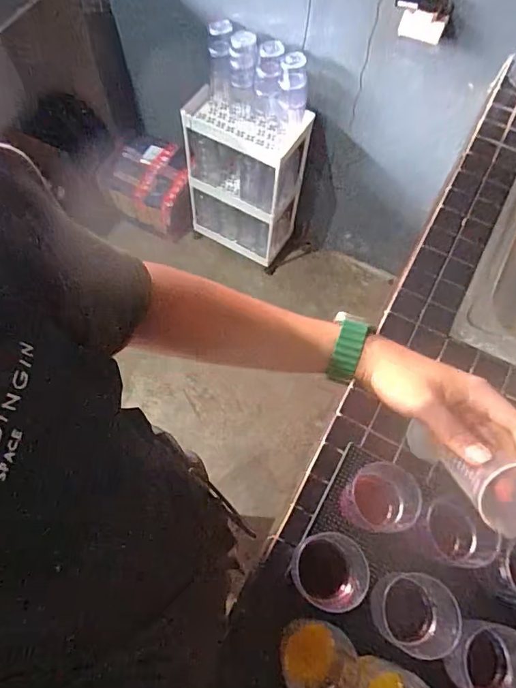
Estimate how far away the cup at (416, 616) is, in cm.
54.6
